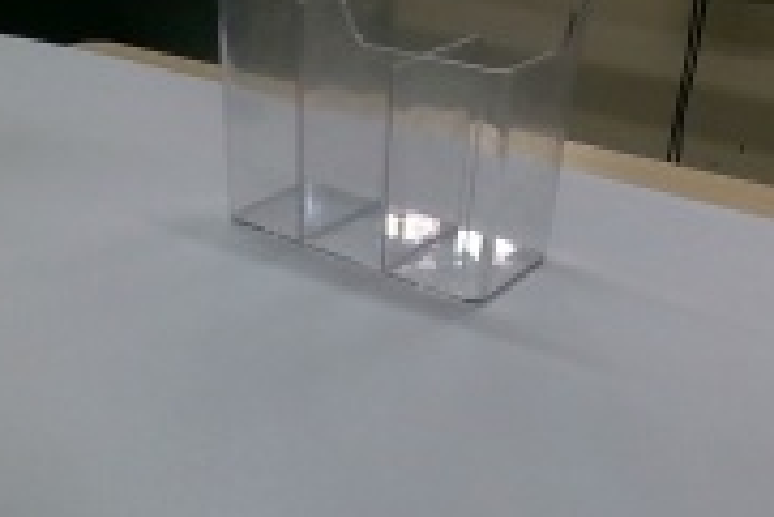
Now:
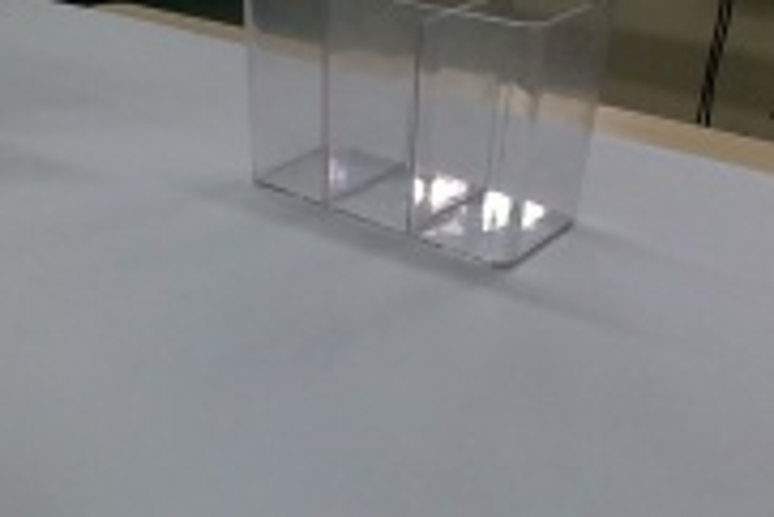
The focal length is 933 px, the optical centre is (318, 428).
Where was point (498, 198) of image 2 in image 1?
[469, 235]
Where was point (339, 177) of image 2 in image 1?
[315, 215]
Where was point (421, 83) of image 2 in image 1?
[393, 121]
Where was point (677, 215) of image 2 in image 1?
[646, 251]
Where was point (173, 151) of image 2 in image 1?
[152, 188]
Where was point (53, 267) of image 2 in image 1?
[33, 303]
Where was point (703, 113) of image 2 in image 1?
[673, 149]
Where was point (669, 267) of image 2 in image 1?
[638, 301]
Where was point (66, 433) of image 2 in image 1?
[45, 470]
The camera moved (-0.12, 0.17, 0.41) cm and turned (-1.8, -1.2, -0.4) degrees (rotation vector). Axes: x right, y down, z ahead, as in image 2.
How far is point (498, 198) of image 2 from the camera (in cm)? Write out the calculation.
In image 1: (469, 235)
Lens distortion: small
Without the rotation = (469, 235) rotated by (1.8, 1.2, 0.4) degrees = (492, 205)
Disparity in y = 205 - 198 = 7 px, too small to triangulate
Depth by eye ≈ 32.0 cm
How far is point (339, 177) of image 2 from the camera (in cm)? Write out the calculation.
In image 1: (315, 215)
Lens distortion: small
Without the rotation = (315, 215) rotated by (1.8, 1.2, 0.4) degrees = (336, 184)
Disparity in y = 184 - 177 = 7 px, too small to triangulate
Depth by eye ≈ 36.2 cm
